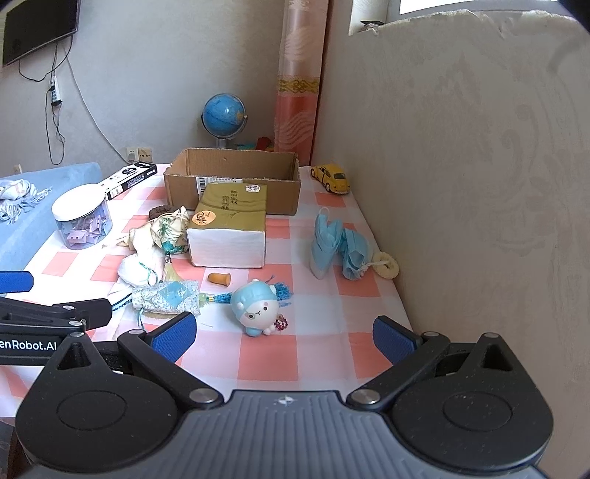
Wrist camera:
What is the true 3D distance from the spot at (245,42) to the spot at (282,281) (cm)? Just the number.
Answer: 127.0
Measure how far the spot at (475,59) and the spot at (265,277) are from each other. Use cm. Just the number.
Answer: 35.1
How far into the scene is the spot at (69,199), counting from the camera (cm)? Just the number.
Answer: 33.4
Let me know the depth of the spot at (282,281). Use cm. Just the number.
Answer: 33.6
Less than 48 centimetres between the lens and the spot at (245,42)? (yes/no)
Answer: No
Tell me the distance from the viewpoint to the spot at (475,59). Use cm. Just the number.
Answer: 17.0
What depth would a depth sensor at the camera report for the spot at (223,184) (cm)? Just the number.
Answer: 40.0
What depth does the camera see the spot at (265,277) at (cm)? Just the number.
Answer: 34.1
